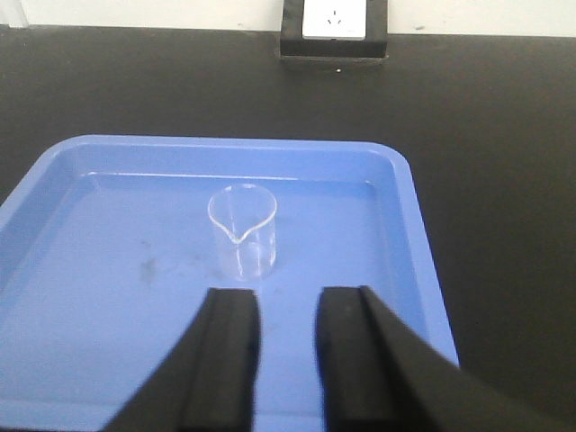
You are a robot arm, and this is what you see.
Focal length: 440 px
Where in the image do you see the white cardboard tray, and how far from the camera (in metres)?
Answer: not in frame
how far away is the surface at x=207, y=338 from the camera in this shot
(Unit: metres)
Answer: 0.085 meters
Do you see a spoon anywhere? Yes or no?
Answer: no
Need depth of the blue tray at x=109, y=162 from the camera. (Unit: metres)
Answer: 0.421 meters
